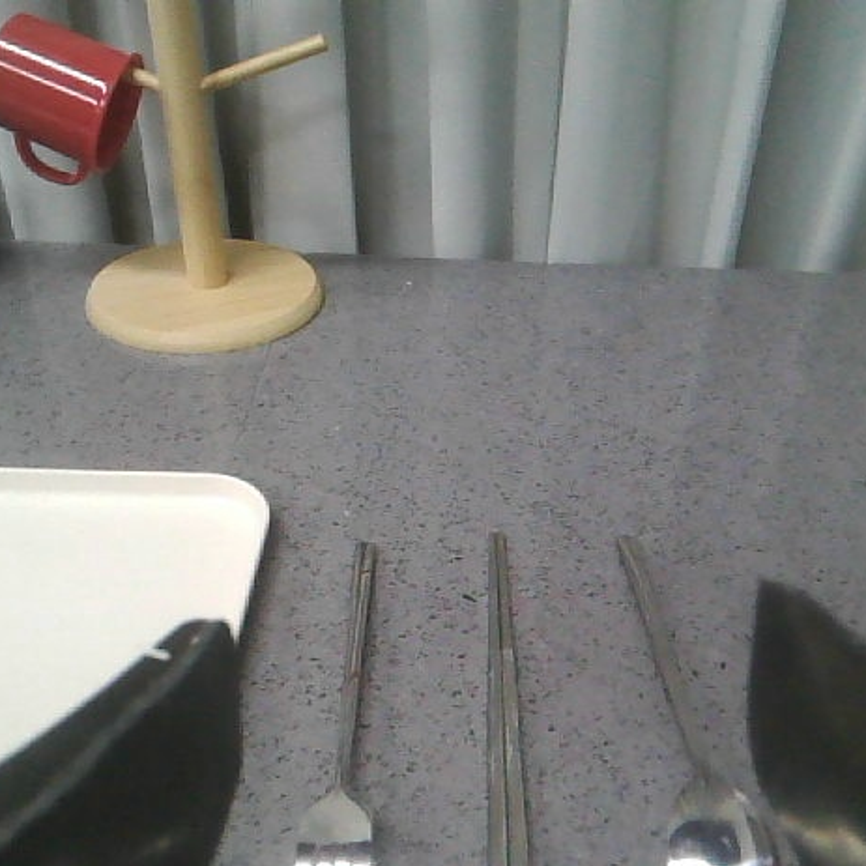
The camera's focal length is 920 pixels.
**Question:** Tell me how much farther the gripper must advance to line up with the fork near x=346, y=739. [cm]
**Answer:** 17.9 cm

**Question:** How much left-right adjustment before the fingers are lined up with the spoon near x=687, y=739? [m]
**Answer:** 0.073 m to the right

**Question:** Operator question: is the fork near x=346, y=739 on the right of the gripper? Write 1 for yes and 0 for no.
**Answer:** 0

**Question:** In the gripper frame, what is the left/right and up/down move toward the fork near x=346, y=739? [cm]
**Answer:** 5.4 cm to the left, 15.5 cm down

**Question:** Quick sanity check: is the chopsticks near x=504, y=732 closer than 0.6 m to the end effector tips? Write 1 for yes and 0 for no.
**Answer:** 1

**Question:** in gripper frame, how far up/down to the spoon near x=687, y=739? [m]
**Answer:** 0.162 m down

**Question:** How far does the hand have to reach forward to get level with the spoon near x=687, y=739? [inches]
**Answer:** 7.4 in

